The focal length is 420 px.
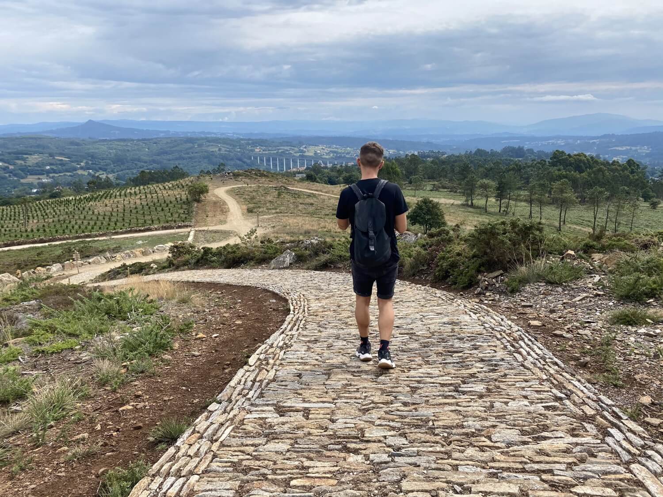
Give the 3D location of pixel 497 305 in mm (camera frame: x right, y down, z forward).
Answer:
(3158, 1091, 8023)

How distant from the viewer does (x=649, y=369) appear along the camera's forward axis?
187 inches

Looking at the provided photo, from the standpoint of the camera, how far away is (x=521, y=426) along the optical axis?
364cm

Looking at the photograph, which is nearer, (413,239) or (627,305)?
(627,305)

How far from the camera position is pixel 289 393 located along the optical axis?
14.9 ft

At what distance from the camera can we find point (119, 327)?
7430 mm

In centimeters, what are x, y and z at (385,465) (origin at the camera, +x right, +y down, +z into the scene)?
(40, 163, 317)

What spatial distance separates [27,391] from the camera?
4988 millimetres

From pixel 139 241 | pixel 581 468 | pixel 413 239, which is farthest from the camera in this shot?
pixel 139 241

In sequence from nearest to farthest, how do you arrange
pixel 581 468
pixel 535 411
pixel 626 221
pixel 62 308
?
1. pixel 581 468
2. pixel 535 411
3. pixel 62 308
4. pixel 626 221

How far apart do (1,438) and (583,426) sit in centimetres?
542

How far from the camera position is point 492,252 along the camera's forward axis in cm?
1002

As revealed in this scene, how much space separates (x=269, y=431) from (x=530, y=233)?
824cm

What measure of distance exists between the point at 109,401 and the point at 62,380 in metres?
0.76

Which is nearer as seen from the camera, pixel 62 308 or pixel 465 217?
pixel 62 308

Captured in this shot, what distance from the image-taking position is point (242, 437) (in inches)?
146

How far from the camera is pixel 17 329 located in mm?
7914

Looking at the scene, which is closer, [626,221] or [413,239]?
[413,239]

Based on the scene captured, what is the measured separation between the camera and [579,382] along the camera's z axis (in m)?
4.46

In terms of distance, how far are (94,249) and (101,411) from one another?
34.3m

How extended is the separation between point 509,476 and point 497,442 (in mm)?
467

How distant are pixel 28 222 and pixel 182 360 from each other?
187 feet

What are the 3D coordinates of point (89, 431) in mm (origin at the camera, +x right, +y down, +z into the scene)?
(-2451, 1857, 4289)
